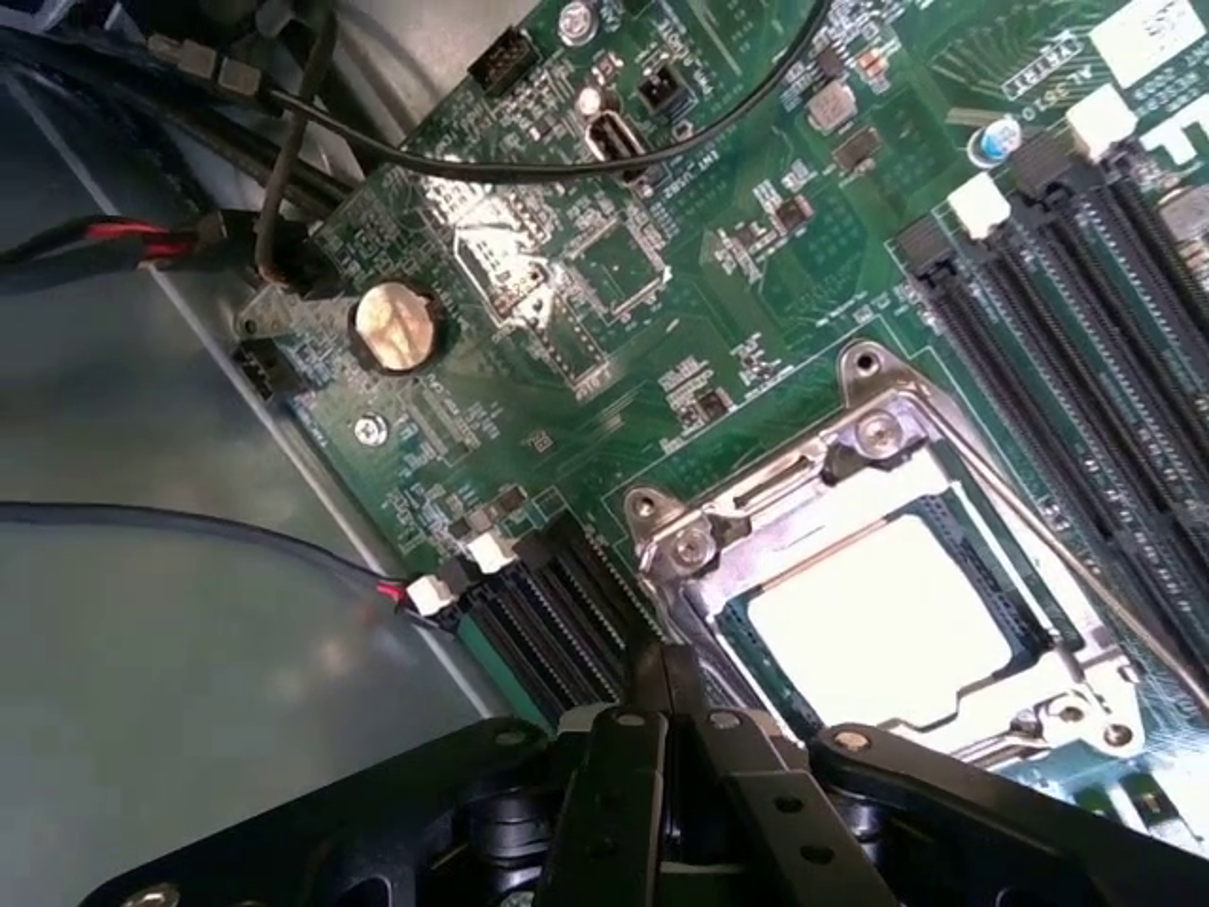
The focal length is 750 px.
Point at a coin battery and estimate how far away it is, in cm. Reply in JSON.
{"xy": [393, 331], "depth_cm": 16.9}
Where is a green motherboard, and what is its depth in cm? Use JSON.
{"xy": [567, 246], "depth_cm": 15.8}
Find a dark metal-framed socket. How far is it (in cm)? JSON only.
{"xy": [860, 446], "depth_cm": 14.7}
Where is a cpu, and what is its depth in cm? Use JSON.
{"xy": [885, 624], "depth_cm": 15.3}
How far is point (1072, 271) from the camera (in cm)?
13.1
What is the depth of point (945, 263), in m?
0.13
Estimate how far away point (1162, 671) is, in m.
0.15
